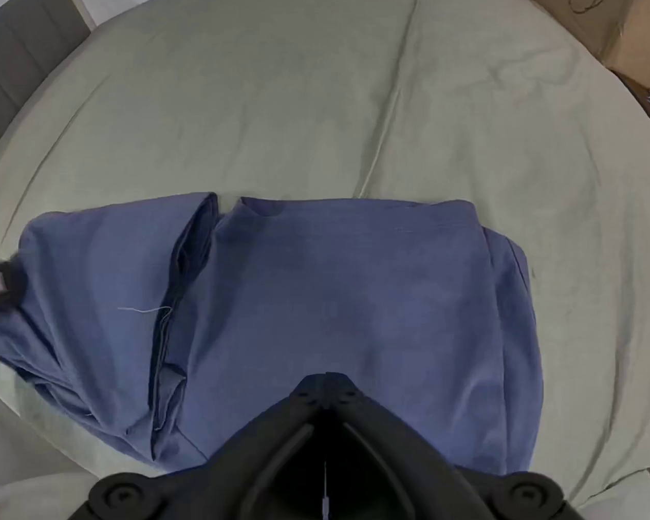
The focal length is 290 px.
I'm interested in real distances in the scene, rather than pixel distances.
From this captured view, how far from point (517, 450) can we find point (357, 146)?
0.241 m

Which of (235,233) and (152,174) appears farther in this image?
(152,174)

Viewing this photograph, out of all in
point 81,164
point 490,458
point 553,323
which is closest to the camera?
point 490,458

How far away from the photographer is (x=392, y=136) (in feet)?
0.724

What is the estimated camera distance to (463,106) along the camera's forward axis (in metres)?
0.231

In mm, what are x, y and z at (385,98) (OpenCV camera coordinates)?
(56, -149, 240)

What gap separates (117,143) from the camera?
0.861 feet

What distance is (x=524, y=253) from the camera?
0.173 m

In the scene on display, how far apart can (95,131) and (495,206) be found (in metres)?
0.460

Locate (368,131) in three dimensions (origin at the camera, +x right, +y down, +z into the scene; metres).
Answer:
(0.036, -0.106, 0.225)

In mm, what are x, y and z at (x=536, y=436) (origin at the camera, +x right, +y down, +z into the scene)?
(129, 108, 126)

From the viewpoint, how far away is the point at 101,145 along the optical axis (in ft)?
0.875

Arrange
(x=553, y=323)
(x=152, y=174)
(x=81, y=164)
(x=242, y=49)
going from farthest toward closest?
1. (x=242, y=49)
2. (x=81, y=164)
3. (x=152, y=174)
4. (x=553, y=323)

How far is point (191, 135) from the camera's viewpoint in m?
0.246

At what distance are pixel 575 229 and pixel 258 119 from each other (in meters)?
0.289

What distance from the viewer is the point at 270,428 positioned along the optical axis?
2.85 inches

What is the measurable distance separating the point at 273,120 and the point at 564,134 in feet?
0.961

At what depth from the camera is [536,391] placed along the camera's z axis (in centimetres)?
13.4

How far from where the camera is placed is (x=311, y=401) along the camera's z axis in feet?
0.279

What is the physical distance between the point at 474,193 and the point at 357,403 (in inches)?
6.99

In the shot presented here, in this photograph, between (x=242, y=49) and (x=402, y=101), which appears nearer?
(x=402, y=101)

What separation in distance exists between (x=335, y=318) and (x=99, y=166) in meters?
0.305
